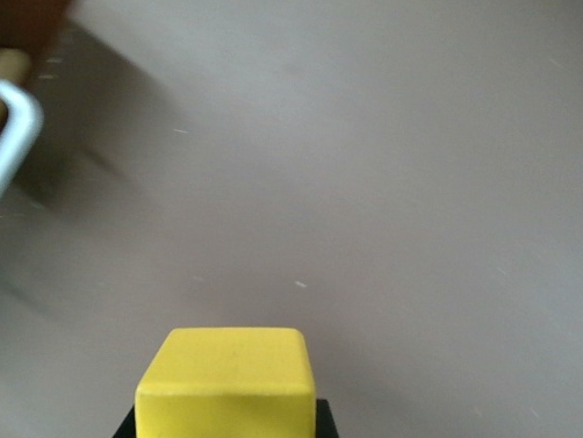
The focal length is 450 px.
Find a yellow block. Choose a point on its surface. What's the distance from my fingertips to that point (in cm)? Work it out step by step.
Where the fingertips would meet: pixel (235, 423), depth ≈ 16.4 cm
Yellow block: pixel (228, 397), depth ≈ 12.2 cm
Ahead = object depth − fingertip depth = 12.2 − 16.4 = -4.2 cm
Right of the fingertips ≈ 0.1 cm
Down from the fingertips ≈ -2.2 cm
Total distance = √(ahead² + right² + down²) = √((-4.2)² + 0.1² + (-2.2)²) = 4.7 cm
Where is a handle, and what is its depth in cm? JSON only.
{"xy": [23, 124], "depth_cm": 29.4}
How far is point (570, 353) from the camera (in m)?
0.430
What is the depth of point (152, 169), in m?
0.435
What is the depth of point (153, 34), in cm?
41.3
